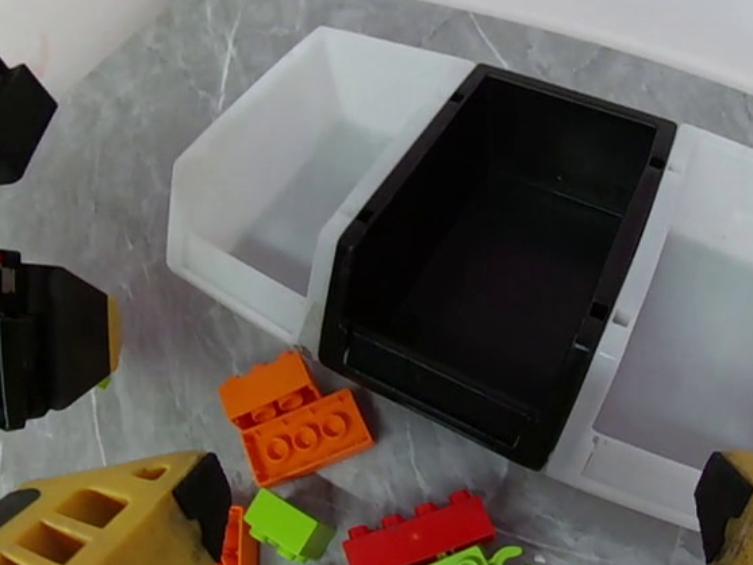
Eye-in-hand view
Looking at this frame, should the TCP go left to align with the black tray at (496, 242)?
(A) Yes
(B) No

B

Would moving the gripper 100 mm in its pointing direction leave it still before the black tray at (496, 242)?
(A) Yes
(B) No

A

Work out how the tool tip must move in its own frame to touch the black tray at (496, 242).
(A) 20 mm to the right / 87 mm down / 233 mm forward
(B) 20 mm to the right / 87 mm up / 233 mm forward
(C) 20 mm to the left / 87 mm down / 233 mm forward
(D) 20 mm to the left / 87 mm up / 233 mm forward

A

